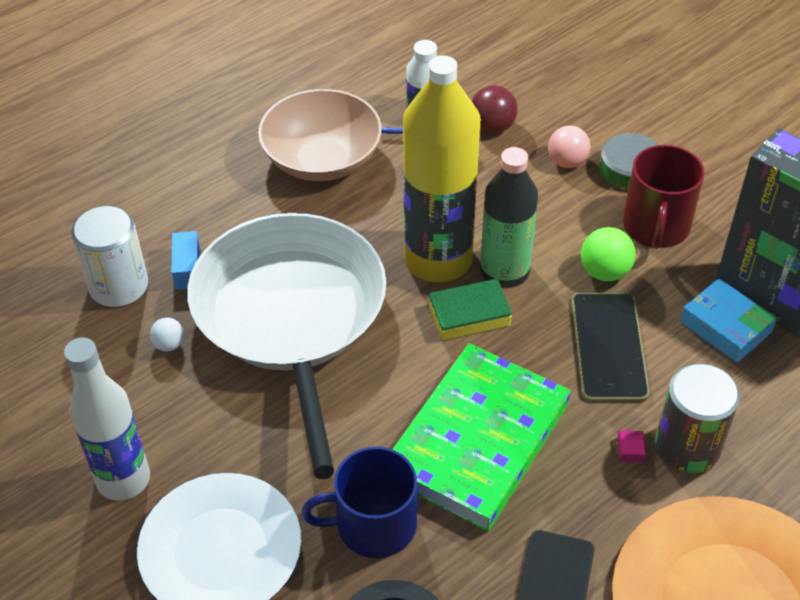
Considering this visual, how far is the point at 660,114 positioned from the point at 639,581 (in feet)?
2.445

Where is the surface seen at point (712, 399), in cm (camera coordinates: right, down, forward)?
(32.9, 10.5, 129.3)

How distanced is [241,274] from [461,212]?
0.297 metres

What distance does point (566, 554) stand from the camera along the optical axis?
1.291 metres

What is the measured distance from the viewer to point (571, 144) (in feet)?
5.369

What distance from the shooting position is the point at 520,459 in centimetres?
134.4

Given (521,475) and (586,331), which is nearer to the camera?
(521,475)

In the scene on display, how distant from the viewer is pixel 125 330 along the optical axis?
4.925 ft

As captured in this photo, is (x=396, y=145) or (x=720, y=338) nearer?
(x=720, y=338)

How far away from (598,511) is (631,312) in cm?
28.2

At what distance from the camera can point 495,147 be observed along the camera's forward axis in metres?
1.707

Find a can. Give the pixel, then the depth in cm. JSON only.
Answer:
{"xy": [696, 418], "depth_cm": 128.3}

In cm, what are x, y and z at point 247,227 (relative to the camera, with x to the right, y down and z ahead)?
(-19.3, -9.2, 155.5)

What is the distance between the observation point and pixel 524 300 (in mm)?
1527

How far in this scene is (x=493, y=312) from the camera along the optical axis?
4.861ft

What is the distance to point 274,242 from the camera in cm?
157.2

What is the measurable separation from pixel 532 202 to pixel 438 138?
0.493 ft

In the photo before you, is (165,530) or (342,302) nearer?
(165,530)

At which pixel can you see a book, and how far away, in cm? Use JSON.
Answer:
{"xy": [480, 434], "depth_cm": 136.5}
